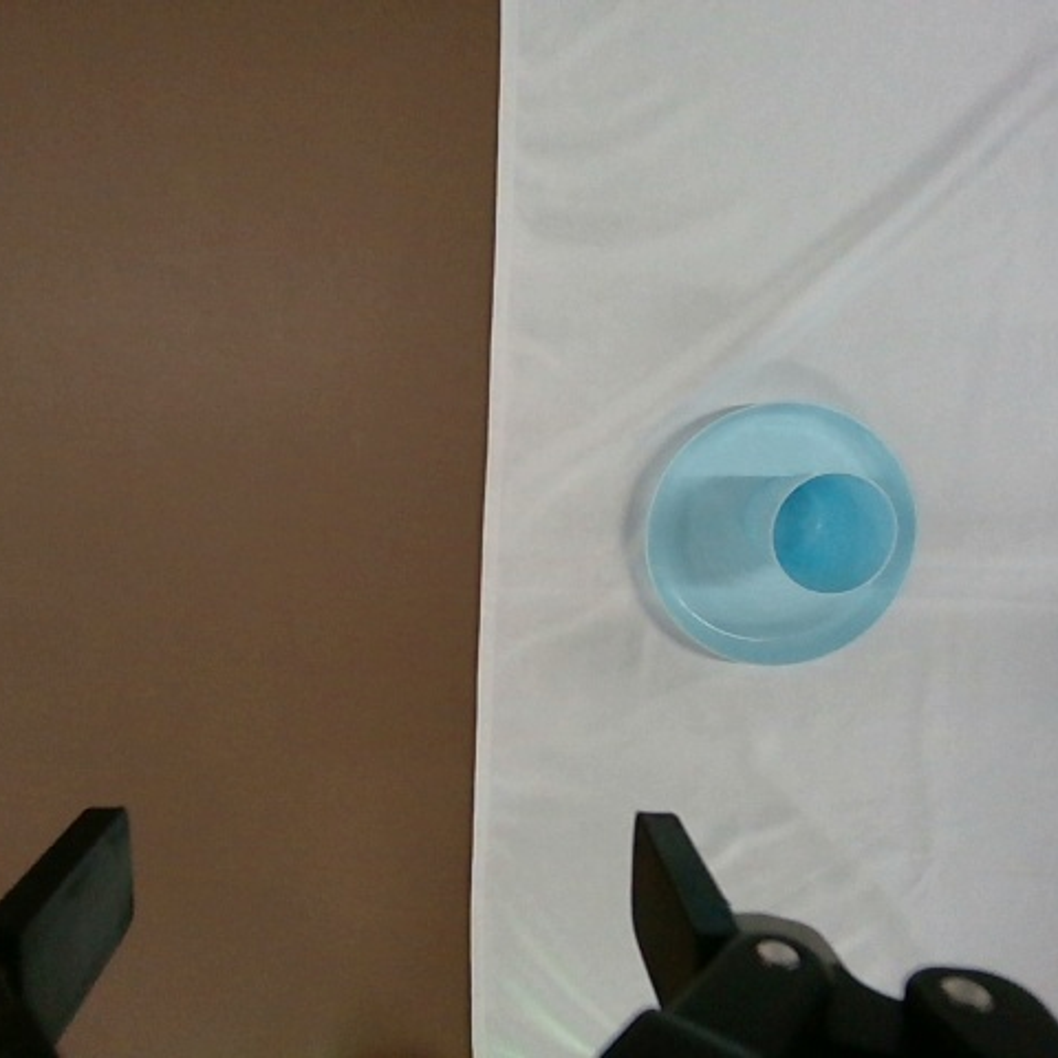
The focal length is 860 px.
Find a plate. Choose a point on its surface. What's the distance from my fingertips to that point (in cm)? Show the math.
Where the fingertips would meet: at (380, 861), depth ≈ 16.4 cm
Plate: at (704, 578), depth ≈ 60.4 cm
Forward = object depth - fingertip depth = 60.4 - 16.4 = 44.0 cm
Right of the fingertips ≈ 20.1 cm
Down from the fingertips ≈ -3.4 cm
Total distance = √(forward² + right² + down²) = √(44.0² + 20.1² + (-3.4)²) = 48.5 cm
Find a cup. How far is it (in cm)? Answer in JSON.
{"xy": [834, 536], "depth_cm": 57.2}
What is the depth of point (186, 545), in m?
0.617
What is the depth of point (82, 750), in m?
0.643
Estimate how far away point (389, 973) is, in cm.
66.2
